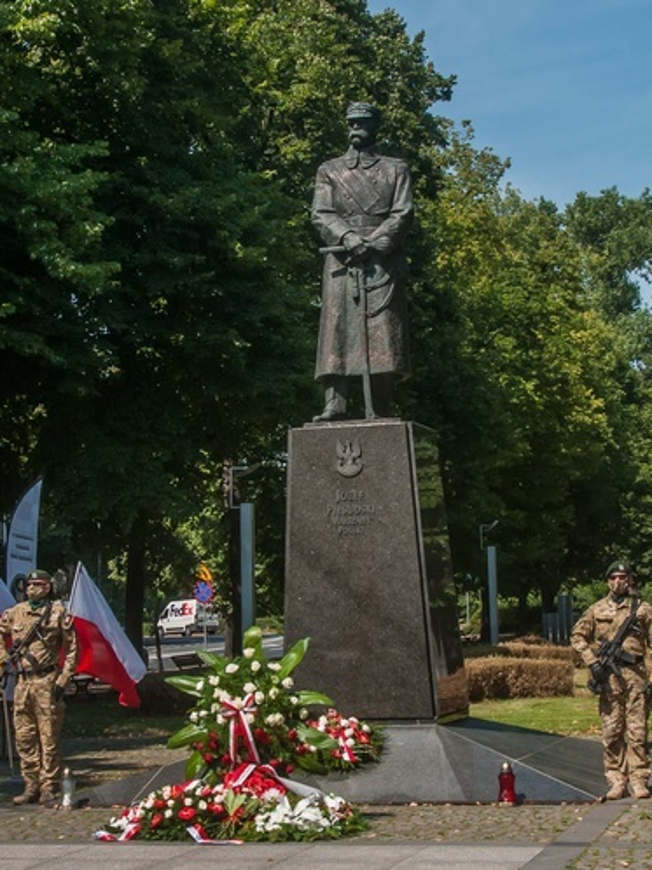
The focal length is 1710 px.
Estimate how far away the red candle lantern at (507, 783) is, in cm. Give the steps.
Edge pixels: (507, 760), (507, 805)
Physical size ≈ 36.2 cm
Size in the image = 805 − 760 = 45 px
Depth = focal length × physical size / size in the image = 1710 × 36.2 / 45 = 1375.6 cm
